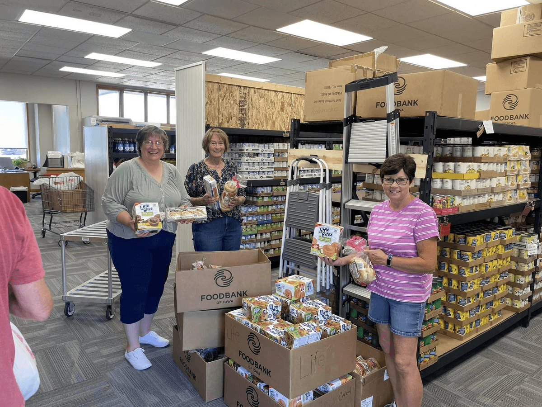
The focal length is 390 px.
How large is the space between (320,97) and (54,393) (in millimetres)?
2634

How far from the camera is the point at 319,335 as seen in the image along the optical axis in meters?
1.97

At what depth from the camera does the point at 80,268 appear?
4.95 metres

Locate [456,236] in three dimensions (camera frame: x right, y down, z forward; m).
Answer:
(1.40, 0.25, 2.93)

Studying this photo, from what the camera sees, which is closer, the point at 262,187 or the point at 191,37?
the point at 262,187

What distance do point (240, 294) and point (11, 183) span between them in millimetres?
10311

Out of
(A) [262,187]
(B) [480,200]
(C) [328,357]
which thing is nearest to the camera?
(C) [328,357]

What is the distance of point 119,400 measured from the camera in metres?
2.38

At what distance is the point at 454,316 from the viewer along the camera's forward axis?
2.98 metres

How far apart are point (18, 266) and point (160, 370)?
1.96 metres

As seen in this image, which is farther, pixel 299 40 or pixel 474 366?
pixel 299 40

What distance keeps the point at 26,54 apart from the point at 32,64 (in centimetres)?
118

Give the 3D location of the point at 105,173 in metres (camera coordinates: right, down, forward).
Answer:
(-2.59, -0.47, 6.08)

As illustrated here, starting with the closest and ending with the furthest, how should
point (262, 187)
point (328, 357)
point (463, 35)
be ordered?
1. point (328, 357)
2. point (262, 187)
3. point (463, 35)

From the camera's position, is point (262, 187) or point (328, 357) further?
point (262, 187)

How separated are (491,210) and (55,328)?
3.68 meters

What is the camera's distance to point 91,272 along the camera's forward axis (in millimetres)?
4793

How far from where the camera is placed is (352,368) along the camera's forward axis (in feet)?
6.91

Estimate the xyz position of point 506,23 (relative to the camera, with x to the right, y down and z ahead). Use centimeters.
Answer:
(230, -176, 381)

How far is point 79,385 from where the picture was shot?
2.53 m

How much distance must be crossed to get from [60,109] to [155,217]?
486 inches

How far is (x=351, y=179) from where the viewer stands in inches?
101

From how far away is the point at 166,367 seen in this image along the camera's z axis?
2764 mm
